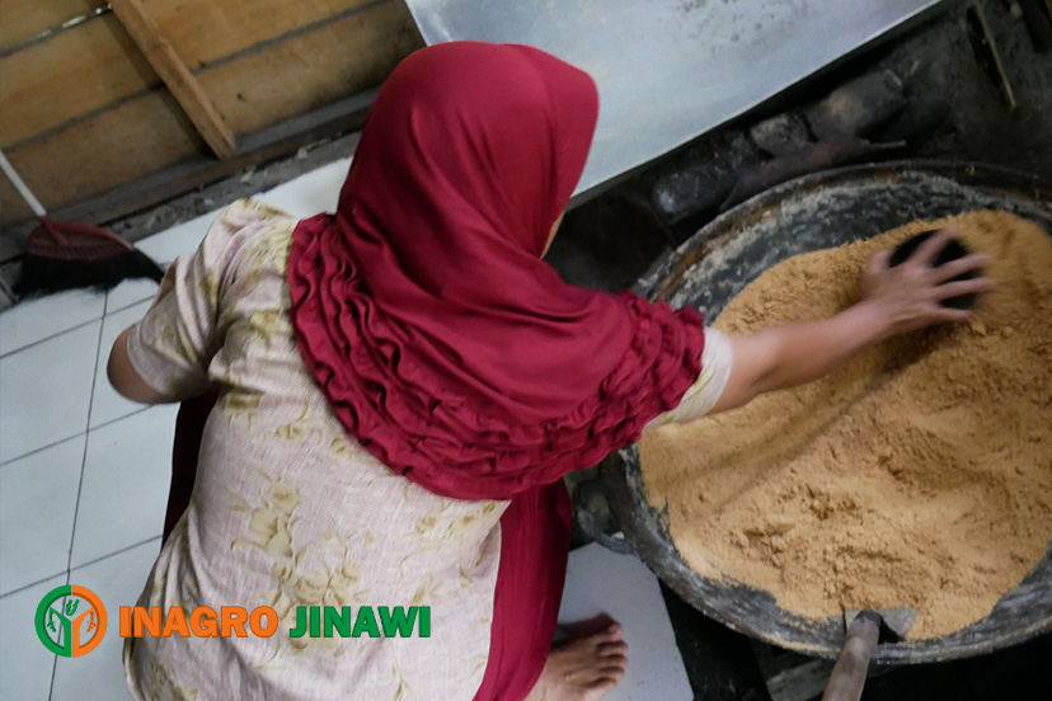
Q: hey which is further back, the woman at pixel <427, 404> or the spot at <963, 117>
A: spot at <963, 117>
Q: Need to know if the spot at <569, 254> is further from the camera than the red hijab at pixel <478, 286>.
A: yes
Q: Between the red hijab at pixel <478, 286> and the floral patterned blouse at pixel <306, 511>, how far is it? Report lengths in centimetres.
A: 30.1
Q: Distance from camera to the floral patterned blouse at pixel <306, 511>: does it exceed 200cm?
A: no
